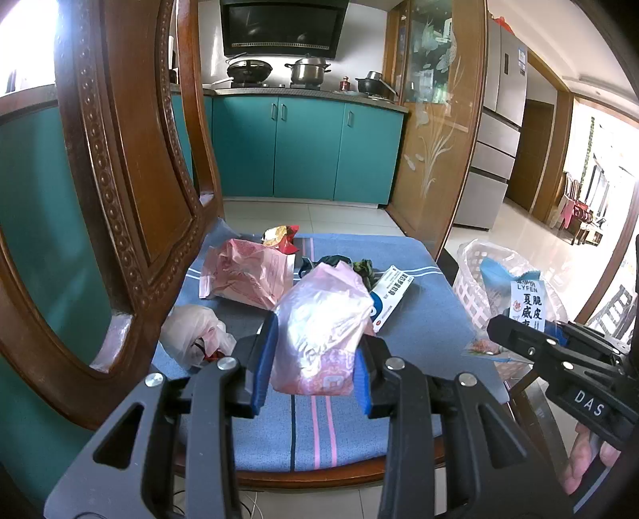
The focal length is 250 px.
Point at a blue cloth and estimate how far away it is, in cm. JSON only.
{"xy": [429, 328], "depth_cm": 29.3}
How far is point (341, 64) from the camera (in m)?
1.51
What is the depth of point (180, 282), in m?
0.25
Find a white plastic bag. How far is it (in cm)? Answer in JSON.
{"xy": [191, 334], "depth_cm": 20.1}
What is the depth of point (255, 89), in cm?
121.8
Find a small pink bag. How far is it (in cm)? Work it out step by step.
Location: (324, 314)
Edge pixels: (278, 325), (364, 330)
Size in the image = √((364 − 278)² + (330 − 325)²) = 86 px
True size ≈ 3.8 cm
Depth = focal length × true size ÷ size in the image = 250 × 3.8 ÷ 86 = 11.0 cm
